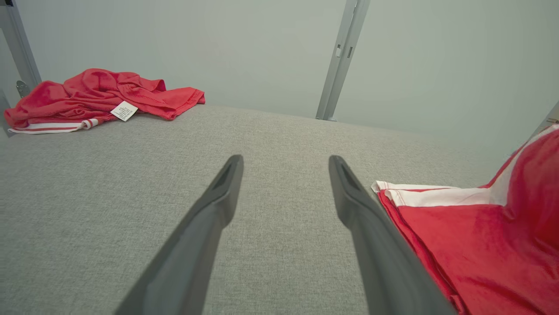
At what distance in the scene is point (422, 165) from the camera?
14.32 inches

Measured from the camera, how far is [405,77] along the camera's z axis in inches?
29.93

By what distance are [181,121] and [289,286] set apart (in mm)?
303

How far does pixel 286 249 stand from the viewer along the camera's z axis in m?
0.20

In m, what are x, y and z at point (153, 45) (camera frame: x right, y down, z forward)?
(-0.392, -0.325, 0.655)

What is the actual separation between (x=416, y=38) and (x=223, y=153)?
0.76m

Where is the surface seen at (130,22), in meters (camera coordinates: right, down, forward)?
(-0.441, -0.380, 0.616)

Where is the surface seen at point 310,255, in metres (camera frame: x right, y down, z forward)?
(0.029, 0.099, 0.199)

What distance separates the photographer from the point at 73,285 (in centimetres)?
15.0

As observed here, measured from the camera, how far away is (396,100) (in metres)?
0.81

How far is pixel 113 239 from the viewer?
0.594 feet

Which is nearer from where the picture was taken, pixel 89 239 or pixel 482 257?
pixel 89 239

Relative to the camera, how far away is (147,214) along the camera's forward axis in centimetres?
20.5

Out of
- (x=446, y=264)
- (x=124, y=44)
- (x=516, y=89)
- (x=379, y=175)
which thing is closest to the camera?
(x=446, y=264)

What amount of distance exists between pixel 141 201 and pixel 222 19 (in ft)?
1.99

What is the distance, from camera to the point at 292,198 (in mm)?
250

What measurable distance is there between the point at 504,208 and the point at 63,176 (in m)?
0.52

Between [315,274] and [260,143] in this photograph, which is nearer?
[315,274]

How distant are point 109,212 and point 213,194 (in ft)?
0.62

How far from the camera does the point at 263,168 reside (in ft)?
0.94

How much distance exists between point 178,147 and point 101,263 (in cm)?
16.2

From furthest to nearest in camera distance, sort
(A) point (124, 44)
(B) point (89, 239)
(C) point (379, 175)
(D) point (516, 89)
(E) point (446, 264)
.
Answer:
(D) point (516, 89) > (A) point (124, 44) > (C) point (379, 175) > (E) point (446, 264) > (B) point (89, 239)

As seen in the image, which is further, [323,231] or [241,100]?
[241,100]
